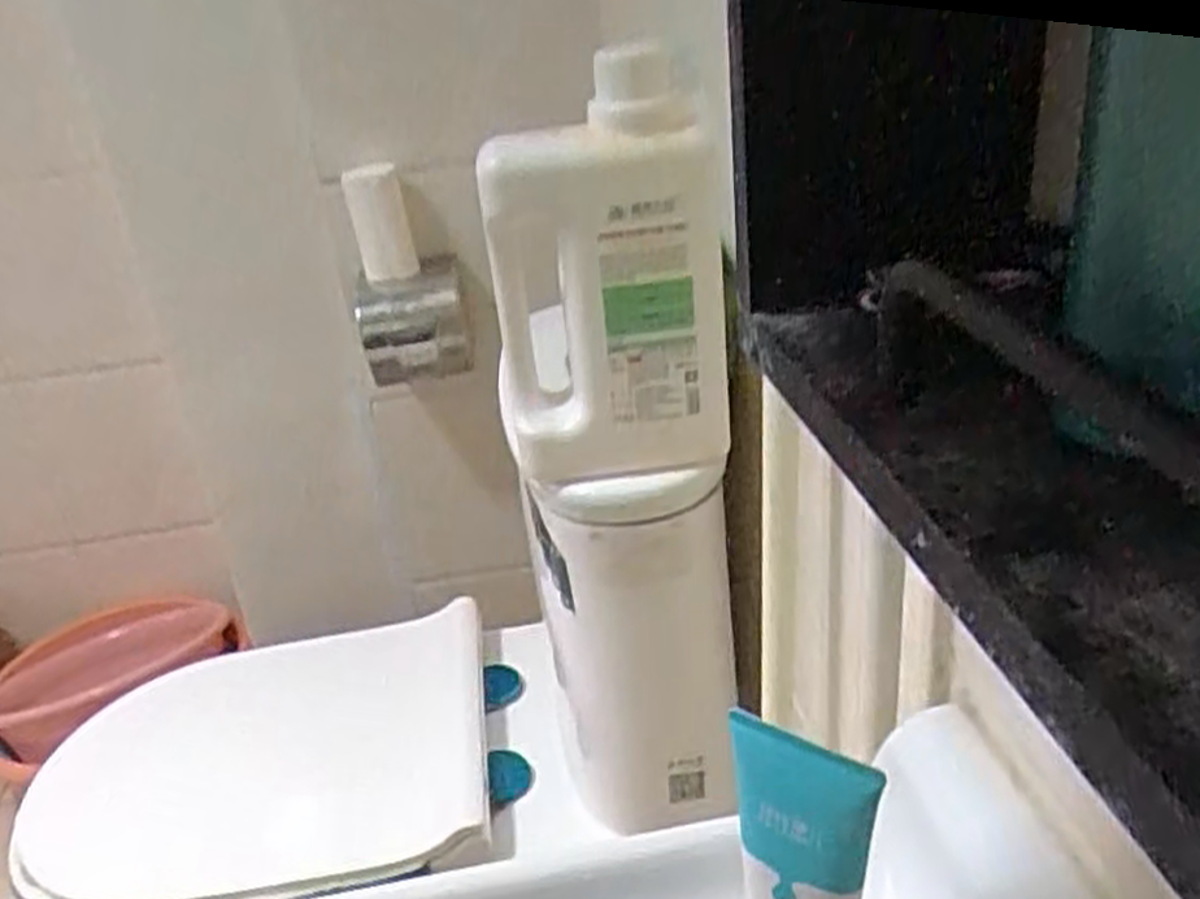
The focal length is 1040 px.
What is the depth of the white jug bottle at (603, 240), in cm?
73.3
